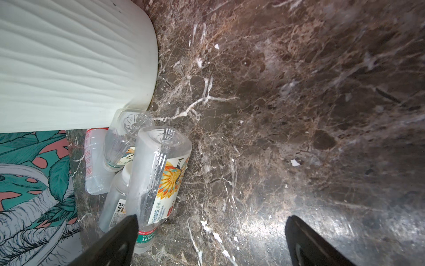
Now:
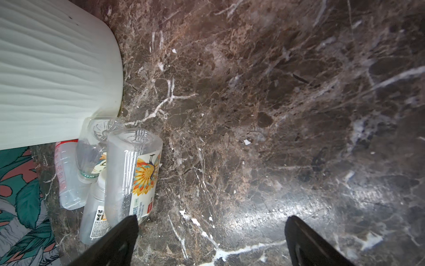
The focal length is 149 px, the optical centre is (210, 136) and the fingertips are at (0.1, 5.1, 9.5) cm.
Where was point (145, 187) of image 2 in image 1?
[169, 191]
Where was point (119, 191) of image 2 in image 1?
[143, 191]
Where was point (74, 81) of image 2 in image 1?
[111, 70]
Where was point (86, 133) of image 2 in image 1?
[116, 123]
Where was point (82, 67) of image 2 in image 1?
[119, 57]
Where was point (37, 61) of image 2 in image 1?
[78, 46]
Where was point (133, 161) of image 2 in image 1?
[161, 163]
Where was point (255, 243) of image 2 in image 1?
out of view
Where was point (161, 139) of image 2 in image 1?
[191, 142]
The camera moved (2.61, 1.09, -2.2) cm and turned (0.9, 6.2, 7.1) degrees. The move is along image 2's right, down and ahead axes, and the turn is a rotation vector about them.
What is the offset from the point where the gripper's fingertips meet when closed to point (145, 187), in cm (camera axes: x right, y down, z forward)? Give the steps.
In image 1: (169, 191)
Lens distortion: small
With the camera's turn undone = (169, 191) rotated by (-0.9, -6.2, -7.1) degrees = (158, 201)
Shift in y = 201 - 187 = 14 px
Pixels from centre = 201 - 136 = 65 px
Depth = (focal length · move down - pixels from centre · move ahead) / shift = (149 · 1.09 - 65 · (-2.2)) / 14 = (162.41 - (-143)) / 14 = 305.41 / 14 = 21.8 cm
Right of the camera ≈ -9.4 cm
Down from the camera ≈ 6.9 cm
From the fingertips = (right, down, depth) - fingertips = (-9.4, 6.9, 21.8) - (0.1, 5.1, 9.5) = (-9.5, 1.8, 12.3) cm
If I closed now, would that point be between the fingertips? no
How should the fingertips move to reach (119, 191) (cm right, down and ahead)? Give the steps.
In image 1: (143, 191)
Lens distortion: small
With the camera's turn undone = (143, 191) rotated by (-0.9, -6.2, -7.1) degrees = (130, 206)
Shift in y = 206 - 191 = 15 px
Pixels from centre = 206 - 136 = 70 px
Depth = (focal length · move down - pixels from centre · move ahead) / shift = (149 · 1.09 - 70 · (-2.2)) / 15 = (162.41 - (-154)) / 15 = 316.41 / 15 = 21.1 cm
Right of the camera ≈ -12.8 cm
Down from the camera ≈ 7.3 cm
From the fingertips = (right, down, depth) - fingertips = (-12.8, 7.3, 21.1) - (0.1, 5.1, 9.5) = (-12.9, 2.2, 11.6) cm
If I closed now, would that point be between the fingertips? no
